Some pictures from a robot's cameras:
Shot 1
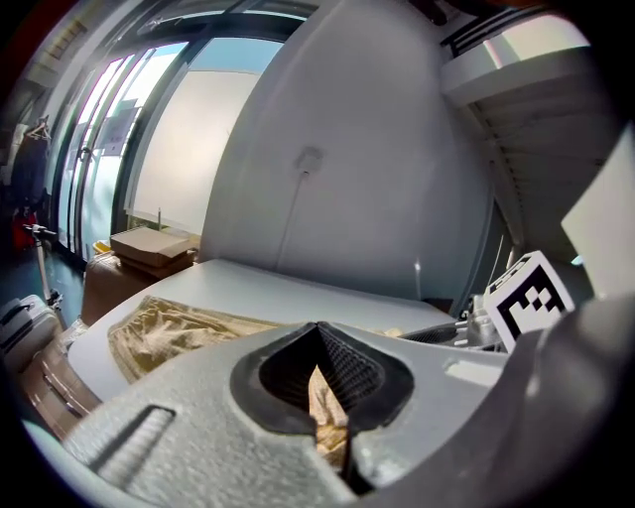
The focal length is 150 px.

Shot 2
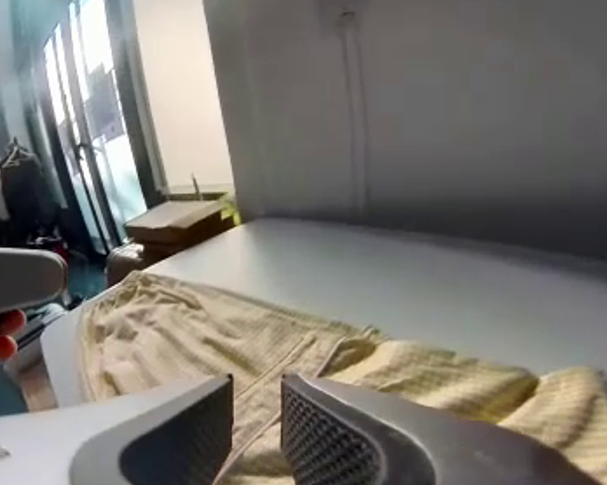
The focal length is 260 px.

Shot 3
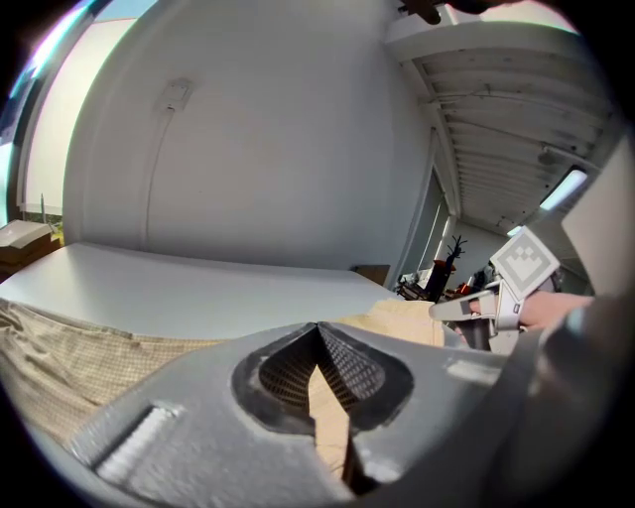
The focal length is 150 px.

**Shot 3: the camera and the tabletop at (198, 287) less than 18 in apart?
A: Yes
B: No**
A

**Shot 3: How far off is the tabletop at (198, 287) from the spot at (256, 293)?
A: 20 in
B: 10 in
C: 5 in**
C

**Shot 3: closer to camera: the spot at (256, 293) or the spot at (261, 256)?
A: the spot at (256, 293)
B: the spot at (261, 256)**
A

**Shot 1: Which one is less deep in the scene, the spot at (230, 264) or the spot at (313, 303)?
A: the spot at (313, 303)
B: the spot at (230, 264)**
A

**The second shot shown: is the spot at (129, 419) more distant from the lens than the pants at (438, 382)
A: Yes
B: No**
B

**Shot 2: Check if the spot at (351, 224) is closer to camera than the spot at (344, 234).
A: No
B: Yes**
A

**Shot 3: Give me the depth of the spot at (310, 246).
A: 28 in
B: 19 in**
A

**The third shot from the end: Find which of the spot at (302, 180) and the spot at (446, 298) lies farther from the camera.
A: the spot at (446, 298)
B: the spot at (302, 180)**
A

